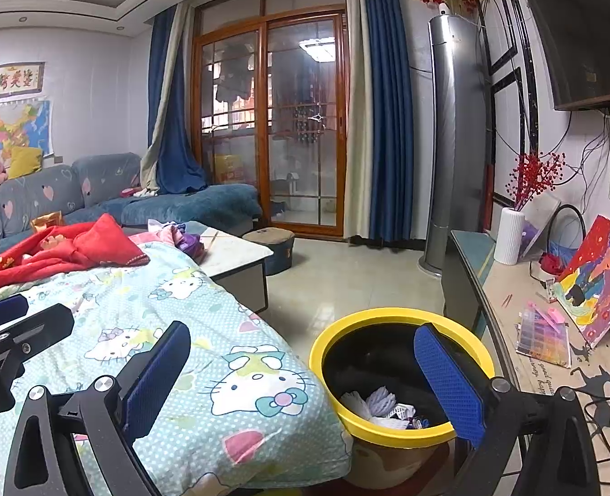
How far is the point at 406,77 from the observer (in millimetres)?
1657

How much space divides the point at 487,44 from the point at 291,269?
7.181ft

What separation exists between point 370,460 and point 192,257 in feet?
2.628

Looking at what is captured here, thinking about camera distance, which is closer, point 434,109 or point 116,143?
point 434,109

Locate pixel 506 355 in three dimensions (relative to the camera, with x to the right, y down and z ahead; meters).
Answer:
(0.418, 0.221, 0.430)

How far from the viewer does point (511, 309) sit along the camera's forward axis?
56.0 centimetres

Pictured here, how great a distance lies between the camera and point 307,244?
7.685ft

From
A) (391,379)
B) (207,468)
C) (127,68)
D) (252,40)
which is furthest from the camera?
(127,68)

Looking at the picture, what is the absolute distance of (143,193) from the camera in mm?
2254

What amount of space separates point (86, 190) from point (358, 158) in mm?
2644

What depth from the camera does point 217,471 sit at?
0.542ft

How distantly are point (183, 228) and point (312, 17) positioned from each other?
2329 millimetres

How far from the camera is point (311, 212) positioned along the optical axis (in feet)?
8.661

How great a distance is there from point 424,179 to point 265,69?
1.772 metres

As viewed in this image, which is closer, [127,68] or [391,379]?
[391,379]

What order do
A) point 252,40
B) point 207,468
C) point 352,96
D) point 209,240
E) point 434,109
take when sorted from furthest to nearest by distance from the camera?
point 252,40, point 352,96, point 434,109, point 209,240, point 207,468

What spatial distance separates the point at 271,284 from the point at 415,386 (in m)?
1.284

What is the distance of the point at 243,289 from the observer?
99.9 cm

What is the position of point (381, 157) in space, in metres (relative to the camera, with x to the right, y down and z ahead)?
(0.557, -0.660, 1.900)

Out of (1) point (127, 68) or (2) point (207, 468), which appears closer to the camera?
(2) point (207, 468)

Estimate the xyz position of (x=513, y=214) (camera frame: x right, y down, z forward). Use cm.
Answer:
(72.3, -11.8, 75.9)

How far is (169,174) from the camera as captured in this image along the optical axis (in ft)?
7.812

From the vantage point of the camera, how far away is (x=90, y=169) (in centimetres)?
217.9
